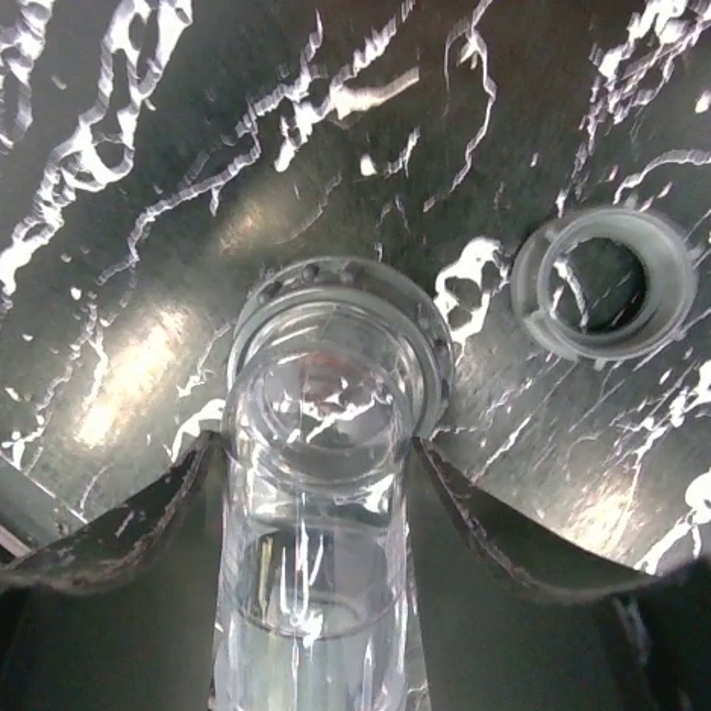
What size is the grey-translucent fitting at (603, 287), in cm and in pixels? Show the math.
Real size ≈ 5.1 cm
Endpoints: (603, 208), (603, 360)
Size in the image = 360 − 208 = 152 px
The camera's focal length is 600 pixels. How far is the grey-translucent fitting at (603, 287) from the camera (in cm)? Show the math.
Distance = focal length × real size / size in the image = 600 × 5.1 / 152 = 20.1 cm
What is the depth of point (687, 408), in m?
0.232
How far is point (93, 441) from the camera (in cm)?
26.0
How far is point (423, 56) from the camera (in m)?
0.227
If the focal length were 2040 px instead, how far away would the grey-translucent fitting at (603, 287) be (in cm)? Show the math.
Distance = focal length × real size / size in the image = 2040 × 5.1 / 152 = 68.4 cm
